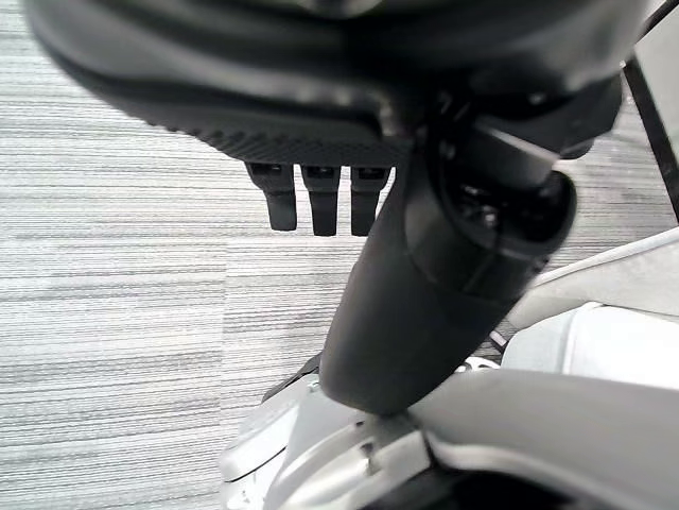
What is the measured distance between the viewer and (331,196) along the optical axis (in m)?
0.136

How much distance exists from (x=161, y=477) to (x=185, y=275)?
1.130 ft

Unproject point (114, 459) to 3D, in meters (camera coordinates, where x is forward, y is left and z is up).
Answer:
(0.534, 0.402, -0.320)

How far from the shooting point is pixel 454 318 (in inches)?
2.61

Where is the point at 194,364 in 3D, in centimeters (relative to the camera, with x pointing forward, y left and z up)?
(58.2, 28.9, -17.6)

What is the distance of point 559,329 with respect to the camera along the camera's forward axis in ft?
1.502

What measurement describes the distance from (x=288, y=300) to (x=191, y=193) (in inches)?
11.49

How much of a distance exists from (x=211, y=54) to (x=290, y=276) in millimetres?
617

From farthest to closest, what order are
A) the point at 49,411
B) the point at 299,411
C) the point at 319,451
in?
the point at 49,411
the point at 299,411
the point at 319,451

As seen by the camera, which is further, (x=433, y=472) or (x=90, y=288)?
(x=90, y=288)

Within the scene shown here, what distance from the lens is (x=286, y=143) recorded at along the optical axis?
2.47 inches

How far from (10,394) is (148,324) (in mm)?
235

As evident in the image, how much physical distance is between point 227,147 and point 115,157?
29.70 inches

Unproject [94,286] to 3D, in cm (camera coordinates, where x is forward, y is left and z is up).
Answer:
(58.0, 46.8, -3.4)

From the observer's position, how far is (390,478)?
0.087 meters

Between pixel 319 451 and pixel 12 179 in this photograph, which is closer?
pixel 319 451

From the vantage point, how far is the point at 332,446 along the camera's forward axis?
109 mm

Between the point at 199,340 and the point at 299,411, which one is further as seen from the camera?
the point at 199,340

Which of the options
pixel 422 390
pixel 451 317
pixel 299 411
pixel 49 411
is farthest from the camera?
pixel 49 411

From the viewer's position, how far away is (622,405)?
7.1 centimetres

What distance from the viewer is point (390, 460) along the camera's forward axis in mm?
90

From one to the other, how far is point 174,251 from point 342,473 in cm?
63.1

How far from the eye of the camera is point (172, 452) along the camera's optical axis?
55.0 centimetres
